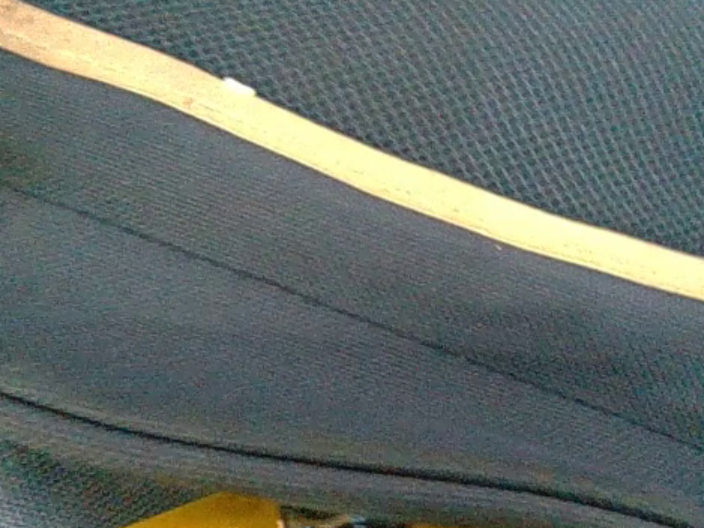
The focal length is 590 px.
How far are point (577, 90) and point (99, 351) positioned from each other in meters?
0.09

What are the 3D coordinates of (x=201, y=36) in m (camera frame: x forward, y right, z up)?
(0.095, -0.024, 0.037)

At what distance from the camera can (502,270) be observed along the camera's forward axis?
0.09 metres

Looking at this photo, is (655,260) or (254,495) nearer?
(254,495)

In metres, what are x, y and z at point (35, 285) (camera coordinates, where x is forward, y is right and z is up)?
(0.084, -0.046, -0.003)

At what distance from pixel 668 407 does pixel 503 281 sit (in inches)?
1.26

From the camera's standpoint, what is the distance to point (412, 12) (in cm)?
9.8

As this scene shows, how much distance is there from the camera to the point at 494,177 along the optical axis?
0.310 feet

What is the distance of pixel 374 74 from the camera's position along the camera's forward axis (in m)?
0.10

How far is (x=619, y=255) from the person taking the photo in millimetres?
94

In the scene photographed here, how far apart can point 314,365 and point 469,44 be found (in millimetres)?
59

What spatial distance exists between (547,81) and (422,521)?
7.2cm

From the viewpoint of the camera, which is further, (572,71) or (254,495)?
(572,71)

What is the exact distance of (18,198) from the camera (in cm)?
9.2

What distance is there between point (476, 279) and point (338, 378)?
26mm

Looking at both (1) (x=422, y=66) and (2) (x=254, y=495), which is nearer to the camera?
(2) (x=254, y=495)

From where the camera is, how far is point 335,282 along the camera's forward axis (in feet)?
0.29

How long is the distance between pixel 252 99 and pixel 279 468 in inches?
2.26

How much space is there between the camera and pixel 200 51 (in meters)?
0.10

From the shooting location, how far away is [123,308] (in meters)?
0.08

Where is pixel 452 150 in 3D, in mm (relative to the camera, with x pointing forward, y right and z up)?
(95, 16, 18)
